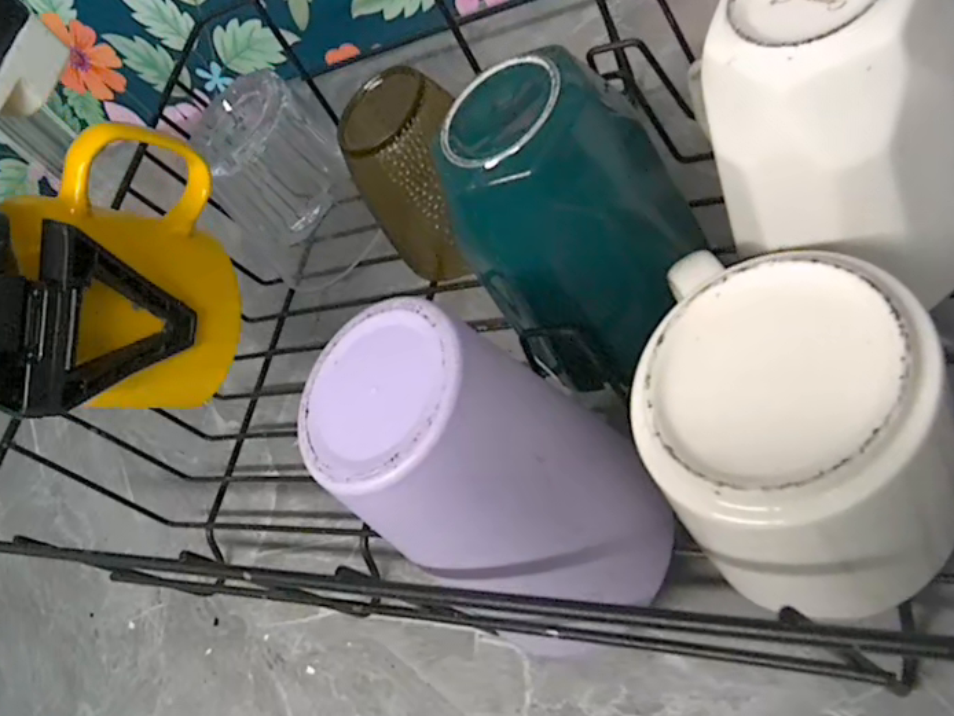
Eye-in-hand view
To remove the yellow mug at (183,261) from the shot by discarding one half, right or left, which half goes?
Answer: left
Camera's view: is leftward or rightward the way to push the lilac tumbler so it ends up touching the white mug at (833,55)?
Answer: rightward
If the yellow mug at (183,261) were exchanged with the lilac tumbler, would the yellow mug at (183,261) have to travel rightward in the camera's view?
Answer: yes
A robot must reject the incorrect claim about distance to the camera. Which does it reject: the yellow mug at (183,261) is nearer or the lilac tumbler is nearer?
Answer: the yellow mug is nearer
